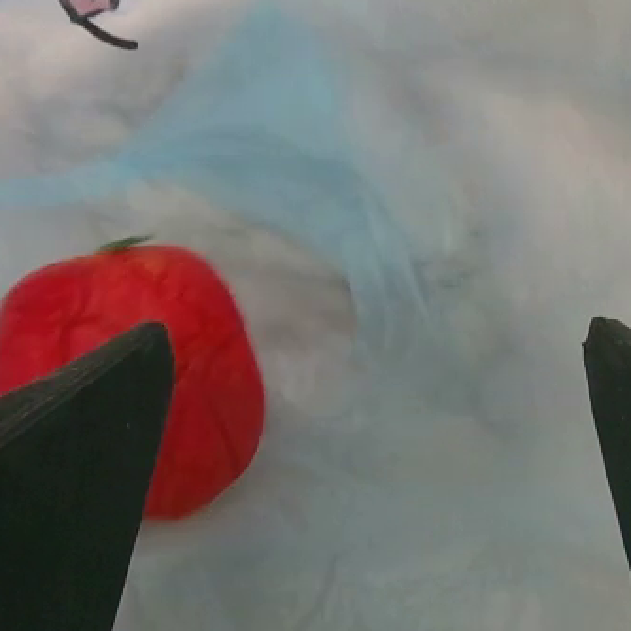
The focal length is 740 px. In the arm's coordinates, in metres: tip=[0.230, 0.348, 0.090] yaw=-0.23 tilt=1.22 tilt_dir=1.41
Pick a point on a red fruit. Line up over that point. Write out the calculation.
Red fruit: at (68, 306)
Spot straight below the gripper: (433, 395)
Offset right in the picture ≈ -0.077 m
Offset up in the picture ≈ 0.014 m
Picture right, in the arm's axes = (cos(yaw), sin(yaw)) = (cos(-0.23), sin(-0.23)) = (0.974, -0.228)
Picture up, in the arm's axes = (-sin(yaw), cos(yaw)) = (0.228, 0.974)
Move = offset right × picture right + offset up × picture up = -0.077 × (0.974, -0.228) + 0.014 × (0.228, 0.974) = (-0.072, 0.031) m
Goal = tip + move = (0.230, 0.348) + (-0.072, 0.031) = (0.158, 0.379) m
Distance to move = √((-0.072)² + 0.031²) = 0.078 m
Lined up already (within 0.02 m)? 0.078 ≥ 0.02, so no
